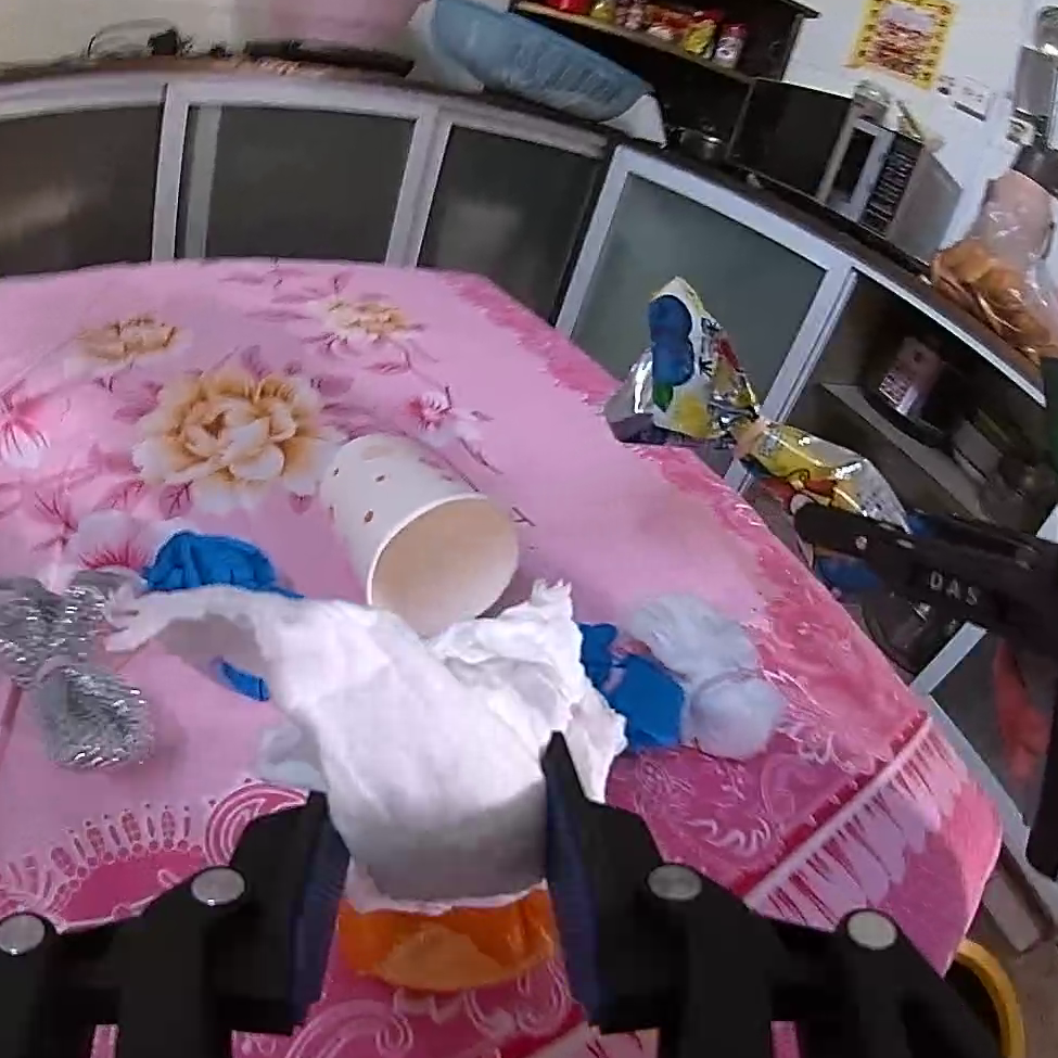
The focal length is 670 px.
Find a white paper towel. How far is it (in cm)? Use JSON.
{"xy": [421, 737], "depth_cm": 10.4}
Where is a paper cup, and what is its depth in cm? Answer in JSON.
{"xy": [433, 550], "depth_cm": 27.3}
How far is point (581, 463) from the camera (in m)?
0.446
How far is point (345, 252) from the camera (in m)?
1.162
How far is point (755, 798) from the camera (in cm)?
27.4
